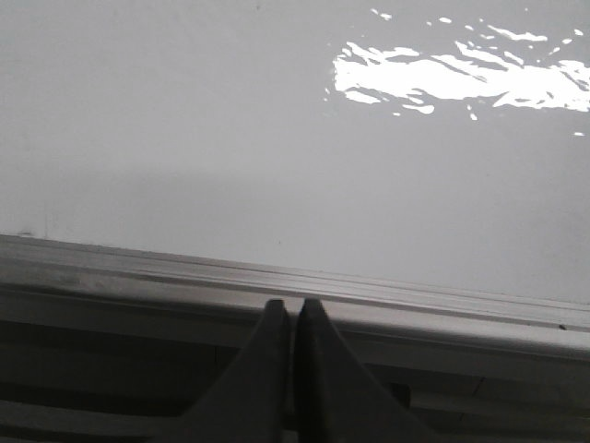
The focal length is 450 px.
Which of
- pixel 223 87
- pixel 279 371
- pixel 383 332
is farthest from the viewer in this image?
pixel 223 87

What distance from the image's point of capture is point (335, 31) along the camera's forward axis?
0.204 m

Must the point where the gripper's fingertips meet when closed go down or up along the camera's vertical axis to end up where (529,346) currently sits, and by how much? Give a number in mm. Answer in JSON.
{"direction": "down", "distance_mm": 23}

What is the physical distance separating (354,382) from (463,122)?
0.151 metres

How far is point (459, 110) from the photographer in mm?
198

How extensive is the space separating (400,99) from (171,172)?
0.104m

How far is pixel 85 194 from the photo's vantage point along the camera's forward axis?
19.1cm

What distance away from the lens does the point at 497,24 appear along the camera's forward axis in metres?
0.205

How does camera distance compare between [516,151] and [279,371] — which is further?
[516,151]

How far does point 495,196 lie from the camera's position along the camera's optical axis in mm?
192

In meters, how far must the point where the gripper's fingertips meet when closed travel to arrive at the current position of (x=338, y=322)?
0.065

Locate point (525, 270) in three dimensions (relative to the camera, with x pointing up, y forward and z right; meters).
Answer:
(-0.028, 0.188, 0.094)

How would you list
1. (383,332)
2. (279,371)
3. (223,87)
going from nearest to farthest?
(279,371), (383,332), (223,87)

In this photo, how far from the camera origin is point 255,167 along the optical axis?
7.63 inches

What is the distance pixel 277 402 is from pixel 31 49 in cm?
19.8

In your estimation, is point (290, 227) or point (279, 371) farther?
point (290, 227)

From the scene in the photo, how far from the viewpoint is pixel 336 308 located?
180 mm

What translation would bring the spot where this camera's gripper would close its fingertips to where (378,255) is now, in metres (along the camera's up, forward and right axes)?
(0.011, 0.072, 0.035)

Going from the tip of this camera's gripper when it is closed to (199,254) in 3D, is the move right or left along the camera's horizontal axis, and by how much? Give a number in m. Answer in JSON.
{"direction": "left", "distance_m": 0.039}

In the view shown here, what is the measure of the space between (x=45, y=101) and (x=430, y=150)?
16.7 cm

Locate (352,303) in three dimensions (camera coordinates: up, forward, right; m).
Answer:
(-0.040, 0.182, 0.023)

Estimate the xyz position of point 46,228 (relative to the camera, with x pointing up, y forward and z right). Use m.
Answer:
(-0.010, 0.188, -0.102)

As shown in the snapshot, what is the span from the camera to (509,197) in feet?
0.631

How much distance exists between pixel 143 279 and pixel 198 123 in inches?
2.72

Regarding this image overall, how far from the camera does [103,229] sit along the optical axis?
0.189 meters

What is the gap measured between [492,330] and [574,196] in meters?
0.067
